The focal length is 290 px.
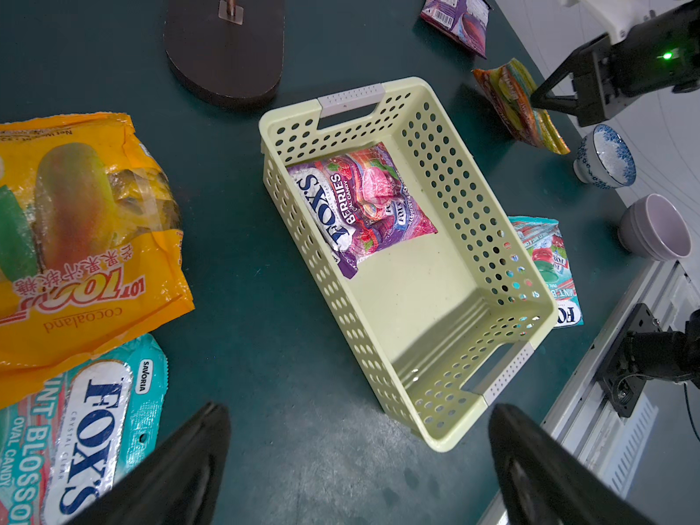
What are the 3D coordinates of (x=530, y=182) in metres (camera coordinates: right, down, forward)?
(0.302, -0.126, 0.477)

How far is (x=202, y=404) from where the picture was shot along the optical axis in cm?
24.9

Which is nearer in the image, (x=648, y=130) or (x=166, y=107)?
(x=166, y=107)

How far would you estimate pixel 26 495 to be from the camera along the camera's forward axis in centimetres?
19.0

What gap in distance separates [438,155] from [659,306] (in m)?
0.52

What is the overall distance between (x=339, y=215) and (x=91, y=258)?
0.628 feet

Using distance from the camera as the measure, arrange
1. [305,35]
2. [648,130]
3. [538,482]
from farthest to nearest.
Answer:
[648,130] > [305,35] > [538,482]

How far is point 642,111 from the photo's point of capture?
53.2cm

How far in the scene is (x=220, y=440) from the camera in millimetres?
94

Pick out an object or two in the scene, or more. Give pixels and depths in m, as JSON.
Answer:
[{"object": "teal mint bag", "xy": [81, 432], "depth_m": 0.204}, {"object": "yellow bag", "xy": [59, 228], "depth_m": 0.203}]

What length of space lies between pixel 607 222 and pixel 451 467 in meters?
0.51

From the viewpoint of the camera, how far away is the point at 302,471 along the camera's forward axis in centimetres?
26.2

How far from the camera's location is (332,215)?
285 millimetres

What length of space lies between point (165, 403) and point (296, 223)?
0.17 meters

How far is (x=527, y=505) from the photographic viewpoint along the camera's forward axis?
0.259 ft

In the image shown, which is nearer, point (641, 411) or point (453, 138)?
point (453, 138)

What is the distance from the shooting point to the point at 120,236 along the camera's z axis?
216mm

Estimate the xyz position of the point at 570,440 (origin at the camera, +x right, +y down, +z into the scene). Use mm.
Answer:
(283, 214, 372)
